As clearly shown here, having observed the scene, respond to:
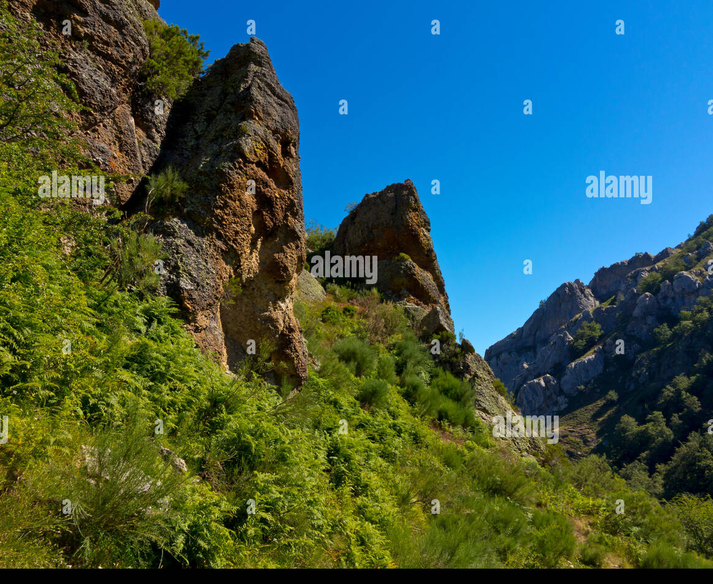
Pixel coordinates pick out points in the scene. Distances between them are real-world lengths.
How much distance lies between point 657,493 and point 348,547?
165 feet

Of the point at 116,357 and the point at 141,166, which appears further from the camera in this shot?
the point at 141,166

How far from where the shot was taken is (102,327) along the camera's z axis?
4.22m

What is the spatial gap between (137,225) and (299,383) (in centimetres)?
409

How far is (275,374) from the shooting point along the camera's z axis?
7.45 metres

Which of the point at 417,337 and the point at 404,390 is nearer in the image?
the point at 404,390

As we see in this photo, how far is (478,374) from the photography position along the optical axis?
12.9 meters

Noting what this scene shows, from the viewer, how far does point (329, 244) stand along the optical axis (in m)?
21.0

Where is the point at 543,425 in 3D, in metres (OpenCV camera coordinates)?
(6.32, 4.54, 13.17)

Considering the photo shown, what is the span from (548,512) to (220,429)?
725cm

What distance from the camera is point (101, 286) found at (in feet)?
15.9

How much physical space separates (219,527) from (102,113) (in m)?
6.87

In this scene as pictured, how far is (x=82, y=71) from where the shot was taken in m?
6.23

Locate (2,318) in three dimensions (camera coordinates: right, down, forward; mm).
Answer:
(-2710, 205, 2848)

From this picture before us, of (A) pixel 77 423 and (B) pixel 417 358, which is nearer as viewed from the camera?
(A) pixel 77 423

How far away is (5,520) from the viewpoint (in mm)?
1993

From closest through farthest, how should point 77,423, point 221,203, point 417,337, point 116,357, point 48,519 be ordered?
point 48,519 → point 77,423 → point 116,357 → point 221,203 → point 417,337

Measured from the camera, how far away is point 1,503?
6.86ft

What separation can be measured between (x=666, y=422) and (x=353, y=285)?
70960 millimetres

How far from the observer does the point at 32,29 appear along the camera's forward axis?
528cm

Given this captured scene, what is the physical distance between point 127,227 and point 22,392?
3680mm

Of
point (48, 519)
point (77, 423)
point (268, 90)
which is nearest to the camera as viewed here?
point (48, 519)

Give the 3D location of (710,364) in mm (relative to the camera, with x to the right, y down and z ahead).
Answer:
(61017, 12630, 68300)
